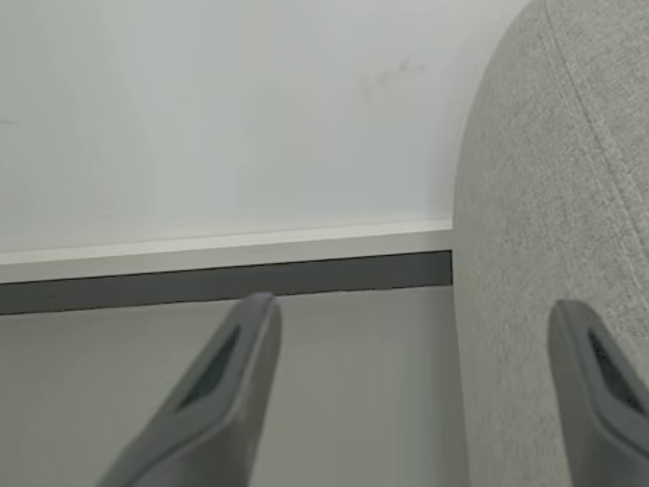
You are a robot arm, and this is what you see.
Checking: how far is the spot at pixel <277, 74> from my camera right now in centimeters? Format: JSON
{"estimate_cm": 50.2}

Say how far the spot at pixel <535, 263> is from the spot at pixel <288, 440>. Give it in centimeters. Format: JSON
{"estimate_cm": 36.3}

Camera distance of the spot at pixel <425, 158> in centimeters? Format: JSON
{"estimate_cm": 53.7}

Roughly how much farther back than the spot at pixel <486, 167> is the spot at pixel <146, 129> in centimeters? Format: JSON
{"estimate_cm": 27.7}

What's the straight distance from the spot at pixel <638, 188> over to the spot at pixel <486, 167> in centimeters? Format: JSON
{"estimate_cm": 9.9}

